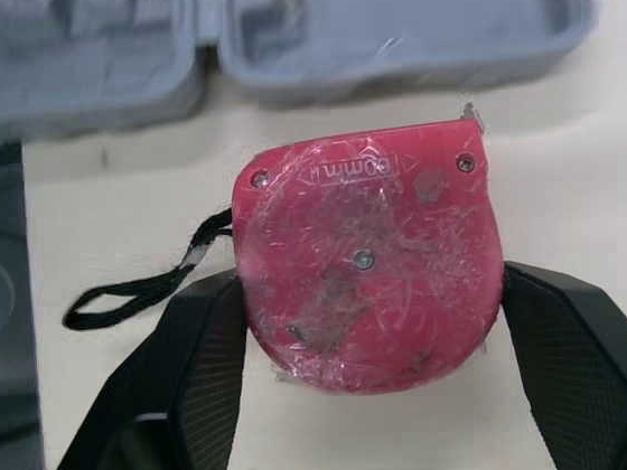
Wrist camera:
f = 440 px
> what is distance of the spot at 217,116 to the camera
Report lengths in millimeters.
164 millimeters
> I want to know how far the spot at 325,280 is from the camera. Report lengths in millimeters.
94 millimeters
> Measure the spot at 217,116 to the spot at 325,280, straight line. Report lengths in millimeters.
95 millimeters
> what is distance of the spot at 303,256 to the camera
Report lengths in millimeters.
96 millimeters
